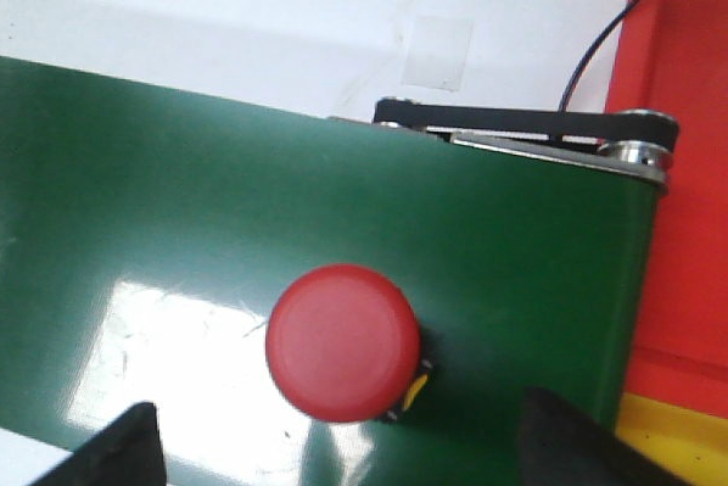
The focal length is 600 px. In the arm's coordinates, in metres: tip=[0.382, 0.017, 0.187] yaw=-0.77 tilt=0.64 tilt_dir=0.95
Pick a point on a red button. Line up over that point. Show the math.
Red button: at (342, 338)
Where the gripper would land: (379, 443)
Error right in the image ≈ -0.002 m
Error up in the image ≈ 0.021 m
Image right, in the arm's axes = (cos(yaw), sin(yaw)) = (cos(-0.77), sin(-0.77)) = (0.718, -0.696)
Image up, in the arm's axes = (-sin(yaw), cos(yaw)) = (0.696, 0.718)
Move = error right · image right + error up · image up = -0.002 · (0.718, -0.696) + 0.021 · (0.696, 0.718) = (0.013, 0.016) m
Goal = tip + move = (0.382, 0.017) + (0.013, 0.016) = (0.395, 0.033) m
Distance to move = √(0.013² + 0.016²) = 0.021 m
Lined up already (within 0.02 m)? 0.021 ≥ 0.02, so no
